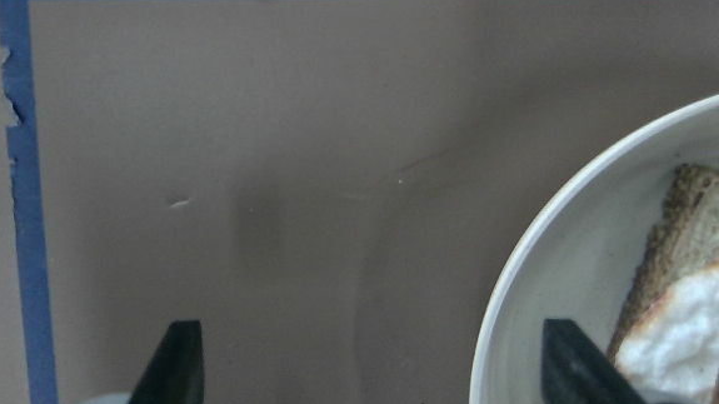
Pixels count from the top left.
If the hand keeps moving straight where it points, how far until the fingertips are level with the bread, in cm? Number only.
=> 1.9
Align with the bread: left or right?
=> right
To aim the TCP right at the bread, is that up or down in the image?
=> down
